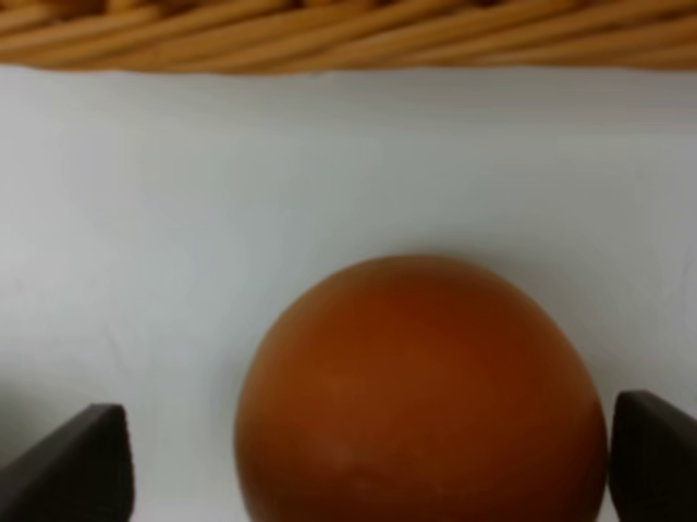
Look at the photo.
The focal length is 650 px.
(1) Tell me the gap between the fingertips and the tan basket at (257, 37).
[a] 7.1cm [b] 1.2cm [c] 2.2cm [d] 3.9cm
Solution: [a] 7.1cm
